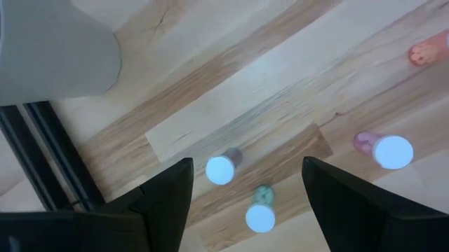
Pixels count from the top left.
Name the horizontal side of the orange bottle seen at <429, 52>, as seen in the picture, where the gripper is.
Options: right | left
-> left
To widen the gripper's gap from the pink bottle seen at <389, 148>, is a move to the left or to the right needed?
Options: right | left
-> left
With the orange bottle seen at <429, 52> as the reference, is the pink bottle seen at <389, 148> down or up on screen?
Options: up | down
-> down
